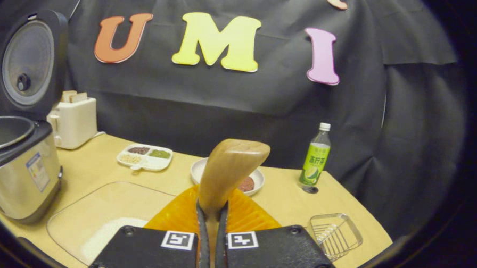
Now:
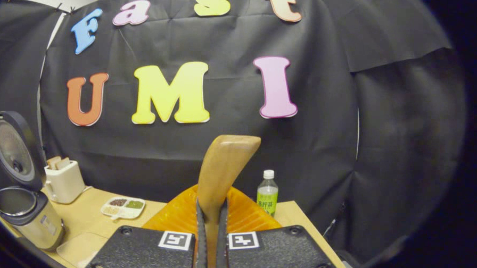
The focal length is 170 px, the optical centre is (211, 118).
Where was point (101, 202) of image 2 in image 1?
[116, 149]
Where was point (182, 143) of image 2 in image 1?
[225, 90]
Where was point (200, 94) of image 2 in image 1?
[251, 45]
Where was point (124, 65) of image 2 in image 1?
[172, 9]
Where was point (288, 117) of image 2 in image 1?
[330, 85]
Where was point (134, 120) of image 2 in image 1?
[175, 59]
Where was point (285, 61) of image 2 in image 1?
[332, 37]
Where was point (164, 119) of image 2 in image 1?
[209, 62]
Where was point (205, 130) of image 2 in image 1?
[251, 80]
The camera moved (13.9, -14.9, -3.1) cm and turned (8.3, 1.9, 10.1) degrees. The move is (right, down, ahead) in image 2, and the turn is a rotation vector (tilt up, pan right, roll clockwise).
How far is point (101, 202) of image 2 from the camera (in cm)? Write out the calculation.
In image 1: (116, 149)
Lens distortion: too large to triangulate
Depth ≈ 52.5 cm
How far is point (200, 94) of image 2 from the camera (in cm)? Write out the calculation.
In image 1: (251, 45)
Lens distortion: too large to triangulate
Depth ≈ 72.6 cm
